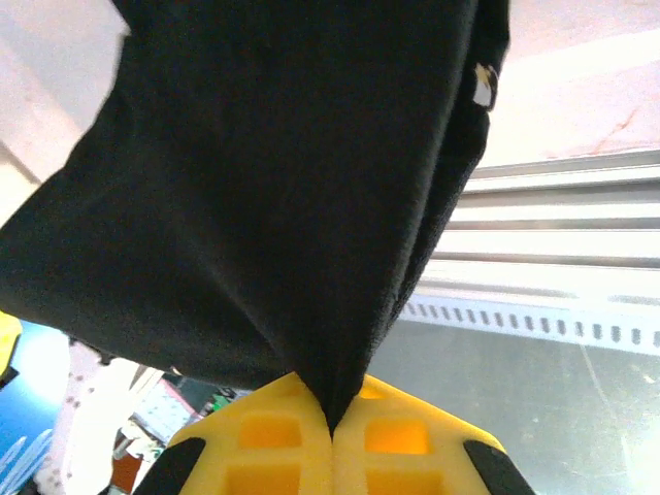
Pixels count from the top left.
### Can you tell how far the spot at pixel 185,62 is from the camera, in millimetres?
Around 227 millimetres.

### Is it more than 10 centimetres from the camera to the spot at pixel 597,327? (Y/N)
Y.

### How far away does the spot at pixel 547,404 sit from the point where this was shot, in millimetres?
Around 369 millimetres.

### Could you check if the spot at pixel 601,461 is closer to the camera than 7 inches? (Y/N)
N.

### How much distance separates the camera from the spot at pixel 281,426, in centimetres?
Around 7.2 centimetres.

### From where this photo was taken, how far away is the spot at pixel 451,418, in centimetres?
Around 7.0 centimetres.

